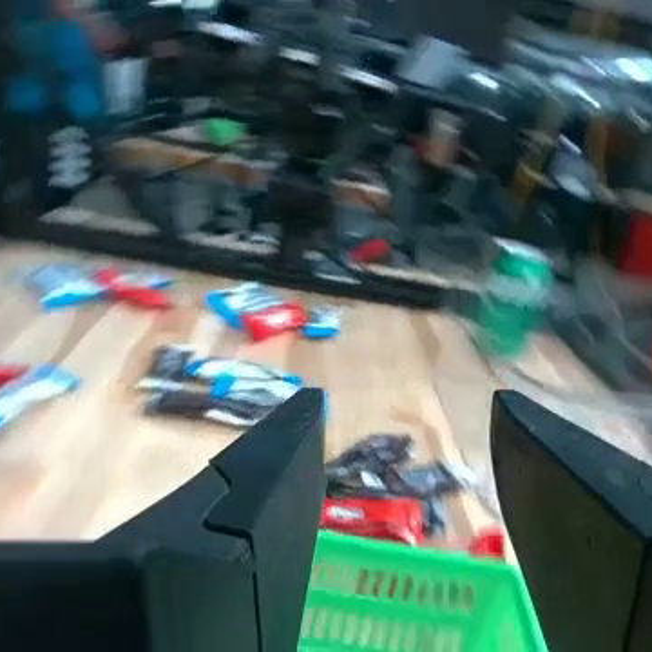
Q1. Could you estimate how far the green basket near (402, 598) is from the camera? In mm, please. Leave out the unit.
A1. 266

